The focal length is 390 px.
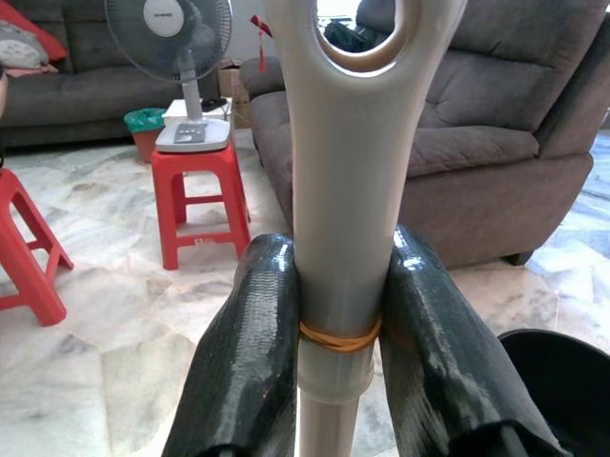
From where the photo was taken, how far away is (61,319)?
1176 millimetres

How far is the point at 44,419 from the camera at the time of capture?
919 millimetres

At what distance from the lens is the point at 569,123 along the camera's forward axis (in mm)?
1017

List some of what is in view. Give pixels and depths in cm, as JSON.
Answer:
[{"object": "pale broom handle", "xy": [338, 190], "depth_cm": 6.6}]

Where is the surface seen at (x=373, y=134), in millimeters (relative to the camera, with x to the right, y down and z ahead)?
(11, -14, 61)

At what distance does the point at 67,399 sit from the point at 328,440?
3.583 ft

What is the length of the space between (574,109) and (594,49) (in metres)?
0.14

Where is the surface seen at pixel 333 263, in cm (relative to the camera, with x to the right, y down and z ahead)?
(0.5, 0.7, 7.4)

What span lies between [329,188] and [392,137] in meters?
0.01

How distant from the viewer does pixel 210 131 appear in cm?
123.5

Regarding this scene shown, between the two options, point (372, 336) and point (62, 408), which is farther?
point (62, 408)

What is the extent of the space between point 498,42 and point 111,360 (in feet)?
4.42

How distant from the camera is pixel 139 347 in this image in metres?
1.08

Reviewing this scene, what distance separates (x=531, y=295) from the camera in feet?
4.04

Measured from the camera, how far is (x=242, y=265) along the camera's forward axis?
8.0 cm

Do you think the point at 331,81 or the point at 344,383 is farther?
the point at 344,383

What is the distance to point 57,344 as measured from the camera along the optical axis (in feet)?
3.60

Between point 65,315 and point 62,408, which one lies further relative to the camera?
point 65,315
